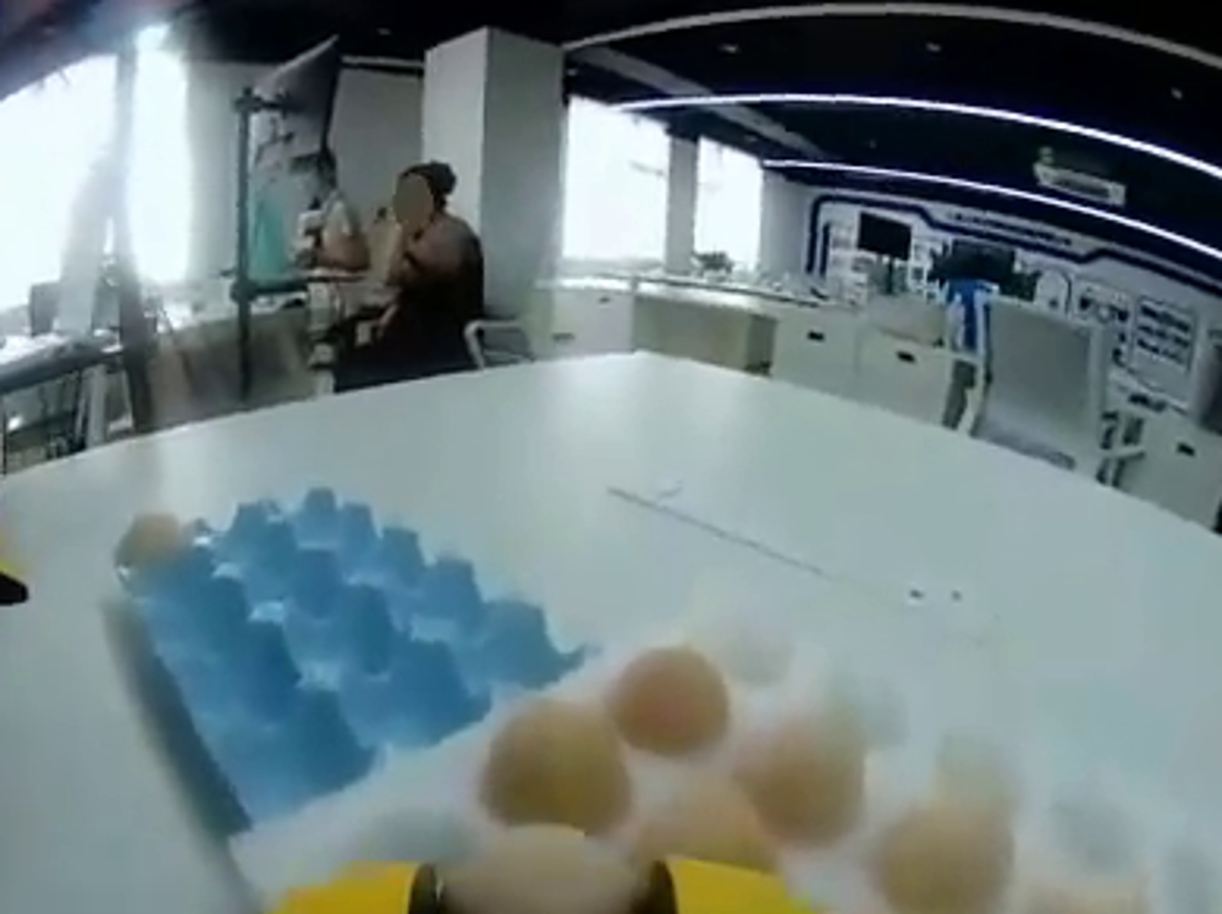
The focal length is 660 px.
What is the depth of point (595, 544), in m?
0.413
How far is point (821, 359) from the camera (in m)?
2.480
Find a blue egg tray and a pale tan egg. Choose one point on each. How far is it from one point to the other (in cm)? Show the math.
Blue egg tray: pixel (315, 645), depth ≈ 25.2 cm
Pale tan egg: pixel (670, 698), depth ≈ 20.5 cm
Gap in the image plane ≈ 13.2 cm
Depth gap = 25.2 - 20.5 = 4.7 cm
Total distance = sqrt(gap in the image plane^2 + depth gap^2) = sqrt(13.2^2 + 4.7^2) = 14.0 cm
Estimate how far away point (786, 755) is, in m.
0.178
